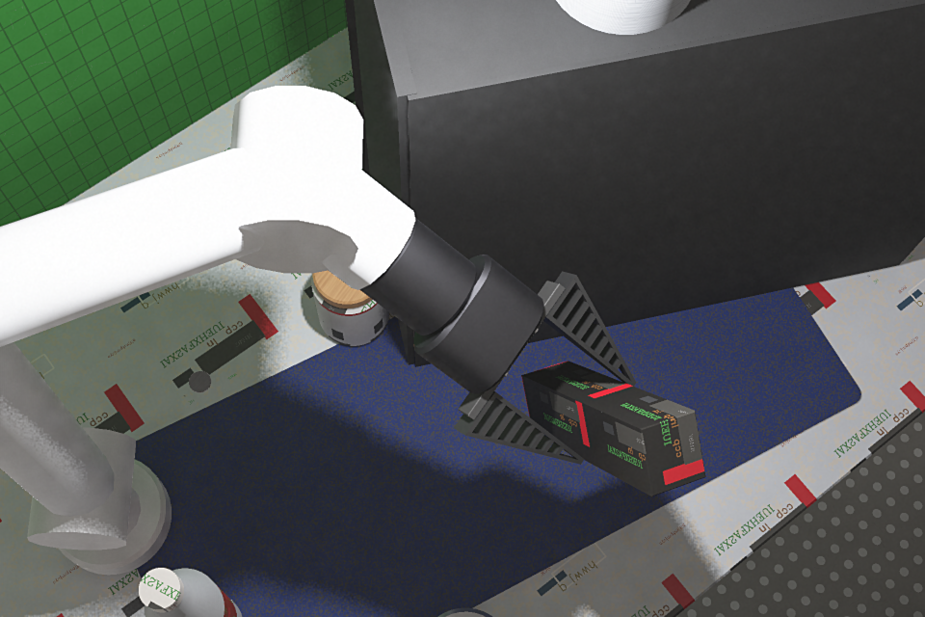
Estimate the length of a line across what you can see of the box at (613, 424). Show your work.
True span ≈ 5.8 cm
Opposite edges: (597, 465), (629, 385)
Apparent span = √((629 - 597)² + (465 - 385)²) = 86 px
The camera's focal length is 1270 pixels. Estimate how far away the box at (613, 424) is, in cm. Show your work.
Distance = focal length · true span / apparent span = 1270 · 5.8 / 86 = 85.7 cm
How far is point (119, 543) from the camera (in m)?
1.054
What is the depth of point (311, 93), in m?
0.745
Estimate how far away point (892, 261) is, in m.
1.269
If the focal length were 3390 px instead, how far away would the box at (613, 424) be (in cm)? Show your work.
Distance = focal length · true span / apparent span = 3390 · 5.8 / 86 = 228.6 cm
